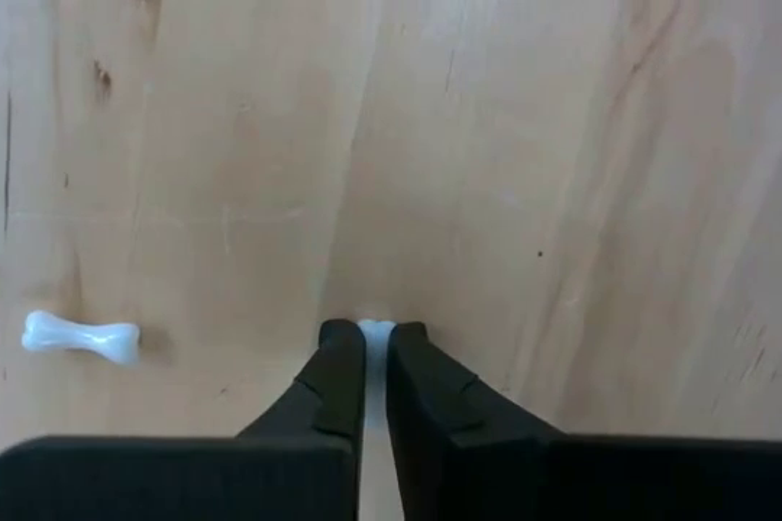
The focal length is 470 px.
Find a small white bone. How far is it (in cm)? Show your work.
Position in the image: (54, 333)
Endpoints: (25, 329), (136, 345)
Span in pixels = √((136 − 25)² + (345 − 329)²) = 112 px
Real span ≈ 2.1 cm
Depth = focal length × real span / span in pixels = 470 × 2.1 / 112 = 8.8 cm
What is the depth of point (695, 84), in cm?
7.7
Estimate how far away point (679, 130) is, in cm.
7.9
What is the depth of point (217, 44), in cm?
7.5
